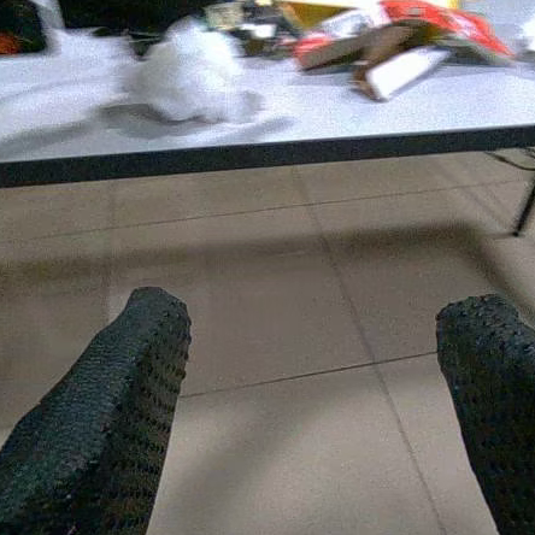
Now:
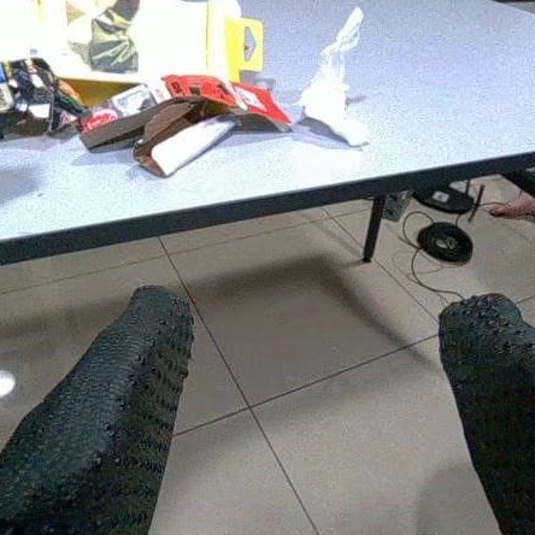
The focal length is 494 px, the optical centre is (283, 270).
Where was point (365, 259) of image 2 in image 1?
[516, 233]
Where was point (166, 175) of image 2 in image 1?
[380, 100]
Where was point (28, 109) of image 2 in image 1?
[250, 28]
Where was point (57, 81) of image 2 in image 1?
[276, 3]
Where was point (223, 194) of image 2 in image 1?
[439, 123]
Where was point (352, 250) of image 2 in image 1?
[501, 221]
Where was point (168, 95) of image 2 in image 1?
[384, 20]
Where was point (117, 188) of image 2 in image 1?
[331, 109]
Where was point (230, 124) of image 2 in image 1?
[445, 54]
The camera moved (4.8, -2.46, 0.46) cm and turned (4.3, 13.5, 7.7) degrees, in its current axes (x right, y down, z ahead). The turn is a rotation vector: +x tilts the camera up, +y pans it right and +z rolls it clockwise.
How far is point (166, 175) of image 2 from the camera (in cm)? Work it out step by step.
In image 1: (380, 100)
Lens distortion: small
With the camera's turn undone = (380, 100) rotated by (-4.3, -13.5, -7.7) degrees = (242, 139)
Shift in x = 242 - 166 = 76 px
Pixels from centre = 242 - 283 = -41 px
Depth = (focal length * move right - pixels from centre * move ahead) / shift = (494 * 4.8 - (-41) * 0.46) / 76 = (2371.2 - (-18.86)) / 76 = 2390.06 / 76 = 31.4 cm
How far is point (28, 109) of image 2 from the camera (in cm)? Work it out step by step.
In image 1: (250, 28)
Lens distortion: small
With the camera's turn undone = (250, 28) rotated by (-4.3, -13.5, -7.7) degrees = (101, 76)
Shift in x = 101 - 28 = 73 px
Pixels from centre = 101 - 283 = -182 px
Depth = (focal length * move right - pixels from centre * move ahead) / shift = (494 * 4.8 - (-182) * 0.46) / 73 = (2371.2 - (-83.72)) / 73 = 2454.92 / 73 = 33.6 cm
